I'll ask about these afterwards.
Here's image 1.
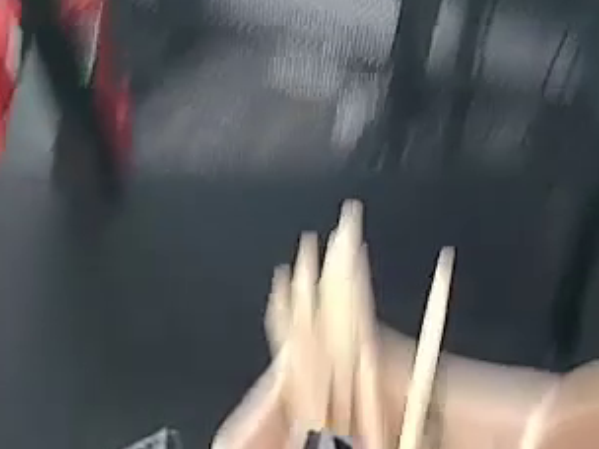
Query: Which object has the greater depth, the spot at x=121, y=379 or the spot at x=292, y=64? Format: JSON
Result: {"answer": "spot at x=292, y=64"}
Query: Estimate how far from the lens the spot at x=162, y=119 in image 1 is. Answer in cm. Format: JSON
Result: {"answer_cm": 56}
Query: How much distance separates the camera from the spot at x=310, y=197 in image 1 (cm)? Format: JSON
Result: {"answer_cm": 56}
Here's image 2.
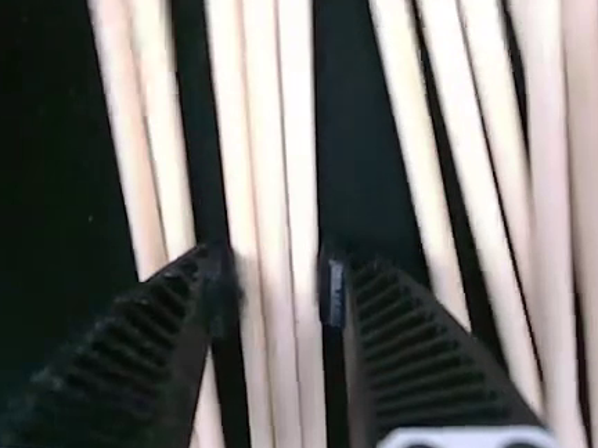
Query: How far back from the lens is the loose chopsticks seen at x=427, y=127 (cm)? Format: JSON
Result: {"answer_cm": 12}
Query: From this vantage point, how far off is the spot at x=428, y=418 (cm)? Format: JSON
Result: {"answer_cm": 9}
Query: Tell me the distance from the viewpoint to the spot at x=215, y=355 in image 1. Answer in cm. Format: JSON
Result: {"answer_cm": 44}
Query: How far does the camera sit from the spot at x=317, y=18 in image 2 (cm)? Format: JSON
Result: {"answer_cm": 11}
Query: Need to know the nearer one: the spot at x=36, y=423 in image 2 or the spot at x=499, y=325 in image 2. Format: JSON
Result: {"answer": "spot at x=36, y=423 in image 2"}
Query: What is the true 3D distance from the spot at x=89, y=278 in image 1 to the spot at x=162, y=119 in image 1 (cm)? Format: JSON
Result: {"answer_cm": 13}
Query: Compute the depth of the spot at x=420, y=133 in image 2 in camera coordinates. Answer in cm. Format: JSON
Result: {"answer_cm": 12}
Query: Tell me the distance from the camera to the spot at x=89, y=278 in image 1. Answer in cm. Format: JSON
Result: {"answer_cm": 49}
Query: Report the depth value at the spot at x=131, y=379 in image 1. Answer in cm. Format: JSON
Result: {"answer_cm": 42}
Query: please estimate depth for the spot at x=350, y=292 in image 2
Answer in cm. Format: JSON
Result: {"answer_cm": 11}
